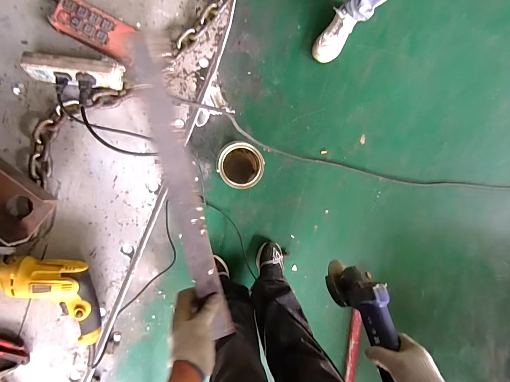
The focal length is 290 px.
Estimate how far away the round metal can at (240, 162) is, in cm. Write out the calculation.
Opposite edges: (239, 141), (239, 189)
Real span ≈ 18.5 cm
Apparent span = 189 - 141 = 48 px
Distance from the camera = focal length * real span / apparent span = 290 * 18.5 / 48 = 111.8 cm
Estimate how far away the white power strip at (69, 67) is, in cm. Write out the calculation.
Opposite edges: (19, 64), (123, 76)
Real span ≈ 20.5 cm
Apparent span = sqrt((123 - 19)^2 + (76 - 64)^2) = 105 px
Distance from the camera = focal length * real span / apparent span = 290 * 20.5 / 105 = 56.6 cm
